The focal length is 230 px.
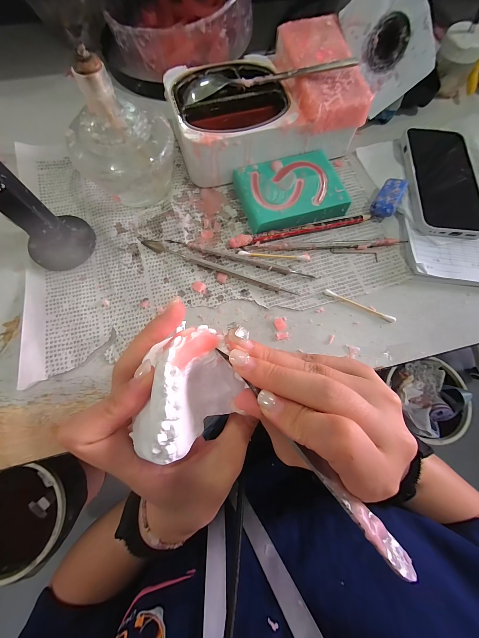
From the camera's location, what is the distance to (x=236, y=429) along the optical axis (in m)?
0.152

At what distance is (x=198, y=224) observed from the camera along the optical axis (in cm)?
24.6

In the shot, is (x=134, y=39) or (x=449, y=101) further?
(x=449, y=101)

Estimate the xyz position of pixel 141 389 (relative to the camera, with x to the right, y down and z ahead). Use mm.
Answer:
(-47, 34, 111)

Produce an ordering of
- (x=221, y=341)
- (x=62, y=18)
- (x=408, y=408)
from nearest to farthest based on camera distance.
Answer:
(x=221, y=341)
(x=62, y=18)
(x=408, y=408)

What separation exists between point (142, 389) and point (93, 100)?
0.228m

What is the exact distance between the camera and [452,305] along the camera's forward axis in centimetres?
23.4

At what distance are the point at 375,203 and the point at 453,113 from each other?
0.717 ft

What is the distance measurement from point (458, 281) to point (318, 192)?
0.553ft

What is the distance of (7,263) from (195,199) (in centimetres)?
20.1

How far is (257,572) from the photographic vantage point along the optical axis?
172mm

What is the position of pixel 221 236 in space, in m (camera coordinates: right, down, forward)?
(-0.020, -0.088, 0.245)

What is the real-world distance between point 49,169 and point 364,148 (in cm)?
37.9

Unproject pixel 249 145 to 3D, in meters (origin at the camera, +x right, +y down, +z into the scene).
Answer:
(0.010, -0.174, 0.230)

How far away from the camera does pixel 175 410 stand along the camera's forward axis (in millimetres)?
107

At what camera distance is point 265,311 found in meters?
0.223

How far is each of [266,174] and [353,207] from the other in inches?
4.22

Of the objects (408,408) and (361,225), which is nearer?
(361,225)

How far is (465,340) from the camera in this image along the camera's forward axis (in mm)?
221

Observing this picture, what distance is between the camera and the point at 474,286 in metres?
0.235

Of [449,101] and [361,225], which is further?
[449,101]

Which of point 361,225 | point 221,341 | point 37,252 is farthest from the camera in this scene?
point 361,225

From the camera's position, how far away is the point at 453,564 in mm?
174
